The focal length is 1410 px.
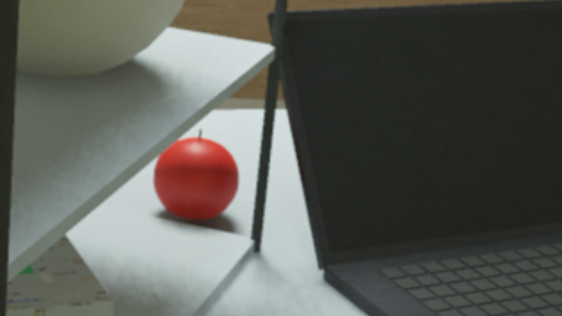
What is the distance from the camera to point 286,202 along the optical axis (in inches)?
48.68

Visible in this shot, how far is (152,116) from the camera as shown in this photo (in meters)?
0.887

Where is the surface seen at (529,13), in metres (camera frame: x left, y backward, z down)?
(-0.216, -1.247, -0.126)

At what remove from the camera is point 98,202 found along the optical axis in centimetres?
76.1

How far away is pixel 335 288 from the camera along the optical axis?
1073 mm

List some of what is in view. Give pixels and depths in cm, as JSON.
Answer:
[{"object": "bowl", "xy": [65, 12], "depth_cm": 87.9}, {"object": "laptop", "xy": [511, 209], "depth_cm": 118.4}]

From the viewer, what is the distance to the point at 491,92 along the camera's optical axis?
47.46 inches

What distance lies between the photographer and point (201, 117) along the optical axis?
3.011 feet

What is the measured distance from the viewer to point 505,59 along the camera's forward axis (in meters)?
1.222

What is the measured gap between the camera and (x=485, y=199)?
117.4cm
